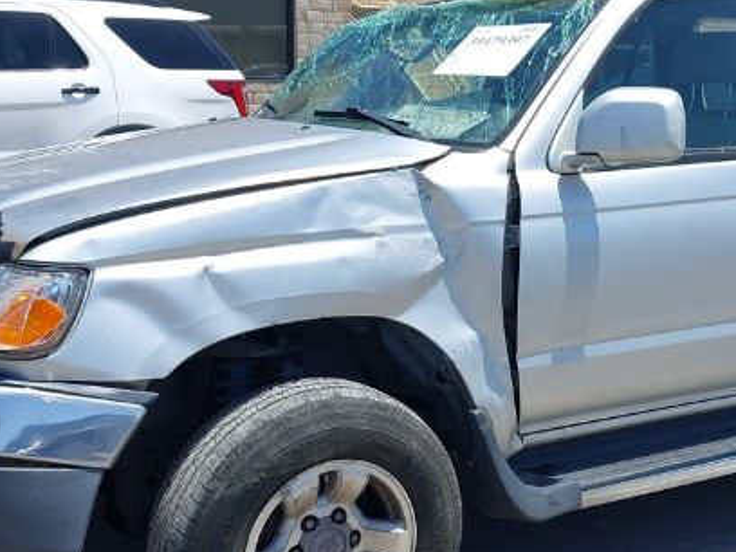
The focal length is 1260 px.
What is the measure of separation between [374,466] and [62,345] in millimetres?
875

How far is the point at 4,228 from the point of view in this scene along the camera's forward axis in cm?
319

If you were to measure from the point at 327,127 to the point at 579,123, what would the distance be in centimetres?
85

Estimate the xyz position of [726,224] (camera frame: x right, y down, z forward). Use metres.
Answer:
(1.16, -0.17, 4.04)

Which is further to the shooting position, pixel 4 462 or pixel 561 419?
pixel 561 419

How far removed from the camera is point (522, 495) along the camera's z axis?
3628mm

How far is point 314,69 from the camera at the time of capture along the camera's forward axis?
4.93 meters

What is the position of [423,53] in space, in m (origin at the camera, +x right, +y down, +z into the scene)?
(0.19, -0.76, 4.39)

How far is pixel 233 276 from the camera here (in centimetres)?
323

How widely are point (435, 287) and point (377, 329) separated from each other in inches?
8.4

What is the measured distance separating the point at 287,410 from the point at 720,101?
1.92 m

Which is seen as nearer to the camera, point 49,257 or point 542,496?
point 49,257

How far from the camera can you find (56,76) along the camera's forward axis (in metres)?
9.84

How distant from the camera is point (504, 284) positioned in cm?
364

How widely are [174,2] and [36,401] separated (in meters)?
12.9

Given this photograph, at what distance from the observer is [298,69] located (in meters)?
5.18

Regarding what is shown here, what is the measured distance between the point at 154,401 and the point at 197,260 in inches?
14.5

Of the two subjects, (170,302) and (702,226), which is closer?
(170,302)

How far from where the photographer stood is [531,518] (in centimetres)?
366

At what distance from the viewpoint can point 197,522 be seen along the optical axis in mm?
3128

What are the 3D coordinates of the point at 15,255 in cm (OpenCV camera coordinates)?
(-85, -5, 312)
